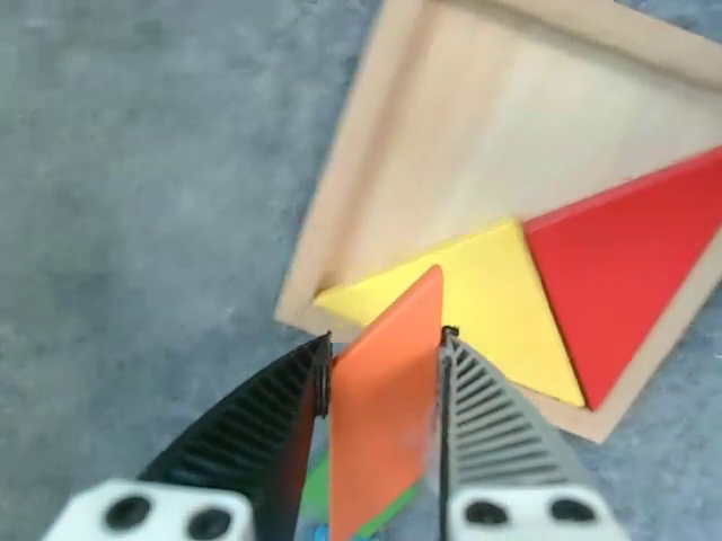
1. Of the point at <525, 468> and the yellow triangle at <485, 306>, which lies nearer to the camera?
The point at <525, 468>, by the look of it.
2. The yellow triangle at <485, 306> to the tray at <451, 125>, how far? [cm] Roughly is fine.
Straight line: 6 cm.
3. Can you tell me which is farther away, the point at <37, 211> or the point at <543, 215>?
The point at <37, 211>, I'd say.
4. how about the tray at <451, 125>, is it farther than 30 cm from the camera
Nope.
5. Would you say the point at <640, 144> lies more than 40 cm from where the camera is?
Nope.
